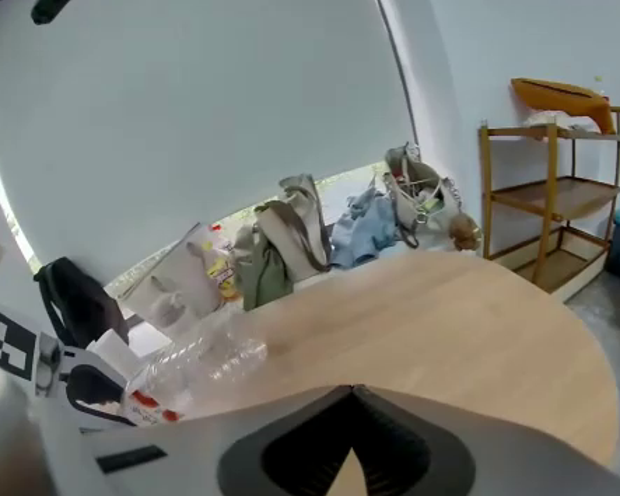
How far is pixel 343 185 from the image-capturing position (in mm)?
724

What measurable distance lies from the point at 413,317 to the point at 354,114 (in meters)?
0.682

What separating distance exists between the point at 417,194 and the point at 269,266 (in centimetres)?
51.2

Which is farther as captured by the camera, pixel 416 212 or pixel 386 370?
pixel 416 212

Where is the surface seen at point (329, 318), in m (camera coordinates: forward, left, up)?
(0.342, -0.031, -0.118)

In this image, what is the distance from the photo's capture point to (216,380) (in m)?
0.307

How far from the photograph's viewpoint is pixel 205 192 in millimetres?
696

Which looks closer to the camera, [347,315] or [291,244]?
[347,315]

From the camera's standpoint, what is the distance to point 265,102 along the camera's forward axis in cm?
62.8

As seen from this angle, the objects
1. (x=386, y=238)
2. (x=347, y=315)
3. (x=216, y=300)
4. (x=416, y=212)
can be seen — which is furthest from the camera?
(x=216, y=300)

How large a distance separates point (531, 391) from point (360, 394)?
207mm

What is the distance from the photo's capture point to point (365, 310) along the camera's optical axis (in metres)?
0.325

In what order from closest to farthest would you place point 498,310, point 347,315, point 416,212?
point 498,310 < point 347,315 < point 416,212

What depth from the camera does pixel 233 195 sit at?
0.711m

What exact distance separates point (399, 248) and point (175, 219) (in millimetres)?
748

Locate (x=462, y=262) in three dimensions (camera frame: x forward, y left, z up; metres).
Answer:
(0.331, -0.282, -0.019)

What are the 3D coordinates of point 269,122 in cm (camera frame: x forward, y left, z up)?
(65.0, 13.7, 39.5)

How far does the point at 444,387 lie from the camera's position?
16.4cm

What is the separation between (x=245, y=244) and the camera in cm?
71.5

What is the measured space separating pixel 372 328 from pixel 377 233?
13.13 inches

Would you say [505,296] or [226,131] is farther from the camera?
[226,131]

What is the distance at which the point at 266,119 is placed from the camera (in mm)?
646

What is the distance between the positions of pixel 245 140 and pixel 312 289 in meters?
0.522
